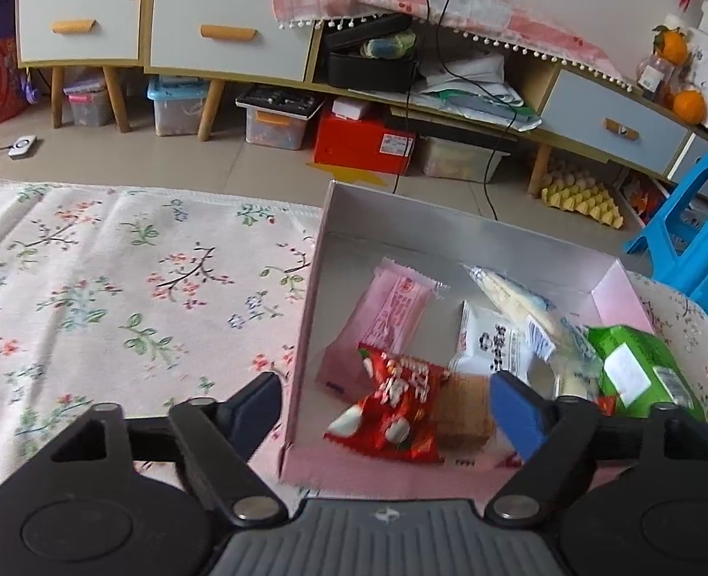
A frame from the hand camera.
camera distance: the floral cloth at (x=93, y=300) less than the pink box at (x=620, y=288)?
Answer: Yep.
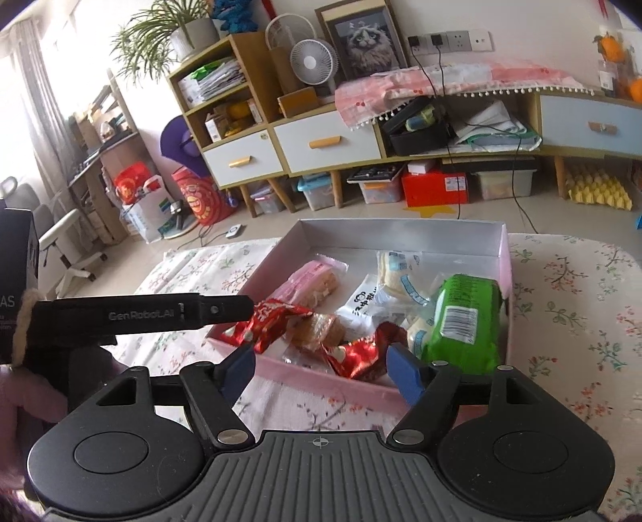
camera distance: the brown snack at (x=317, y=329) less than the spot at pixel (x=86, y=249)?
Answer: Yep.
